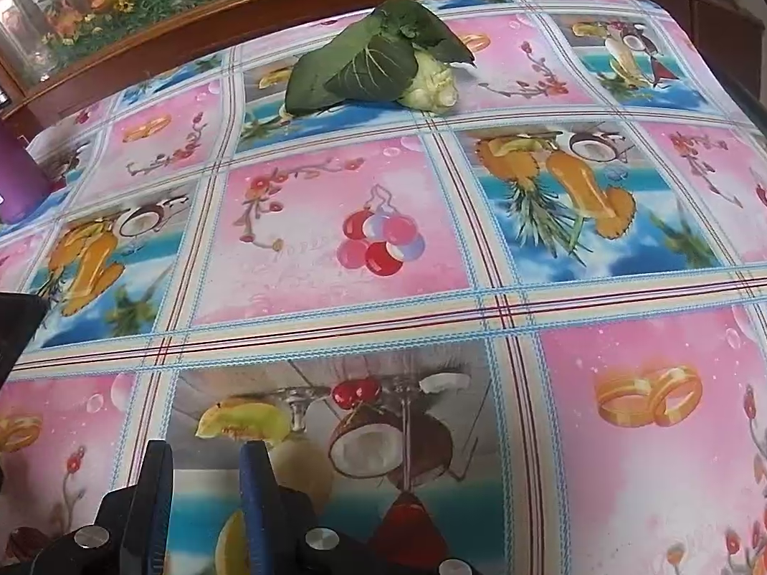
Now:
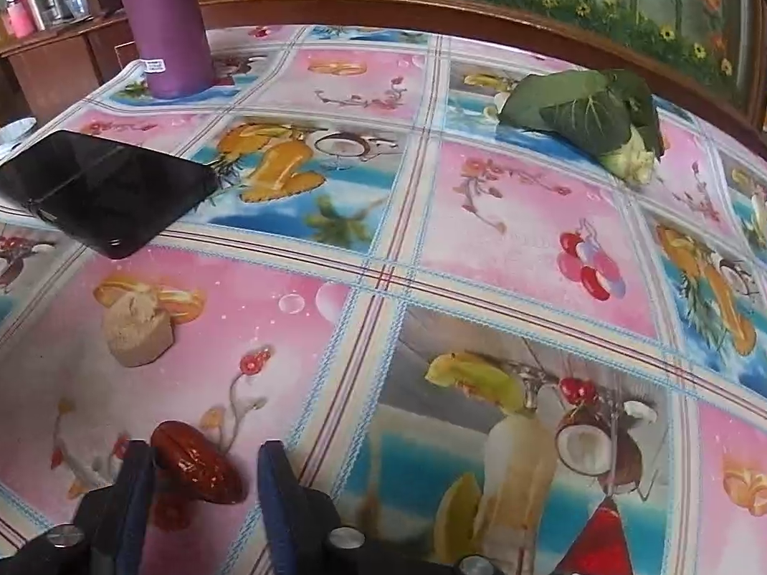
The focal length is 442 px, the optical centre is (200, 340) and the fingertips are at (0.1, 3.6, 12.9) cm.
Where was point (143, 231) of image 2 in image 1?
out of view
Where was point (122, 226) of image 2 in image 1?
out of view
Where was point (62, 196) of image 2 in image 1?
out of view
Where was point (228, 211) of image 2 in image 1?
[54, 331]
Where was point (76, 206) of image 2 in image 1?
out of view
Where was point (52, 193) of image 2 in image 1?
out of view
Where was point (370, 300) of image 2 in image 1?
[150, 378]
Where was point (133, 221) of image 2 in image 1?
out of view
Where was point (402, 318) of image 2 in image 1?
[175, 386]
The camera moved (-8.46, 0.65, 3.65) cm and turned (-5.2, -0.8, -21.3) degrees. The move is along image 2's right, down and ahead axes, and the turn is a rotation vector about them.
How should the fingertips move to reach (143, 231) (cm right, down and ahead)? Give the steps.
In image 1: out of view, so can't triangulate
Depth ≈ 20.6 cm
Right of the camera = (x − centre x) × depth ÷ focal length = (143 − 200) × 20.6 ÷ 442 = -2.7 cm
Down from the camera = (y − centre y) × depth ÷ focal length = (231 − 340) × 20.6 ÷ 442 = -5.1 cm
From the fingertips = (right, down, depth) − fingertips = (-2.7, -5.1, 20.6) − (0.1, 3.6, 12.9) = (-2.8, -8.7, 7.7) cm
Would closing now pinch that exact spot? no
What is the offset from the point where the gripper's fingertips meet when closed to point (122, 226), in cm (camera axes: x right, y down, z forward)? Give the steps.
In image 1: out of view, so can't triangulate
Depth ≈ 20.9 cm
Right of the camera ≈ -3.8 cm
Down from the camera ≈ -5.6 cm
From the fingertips = (right, down, depth) − fingertips = (-3.8, -5.6, 20.9) − (0.1, 3.6, 12.9) = (-3.9, -9.2, 8.0) cm
Would closing now pinch that exact spot? no
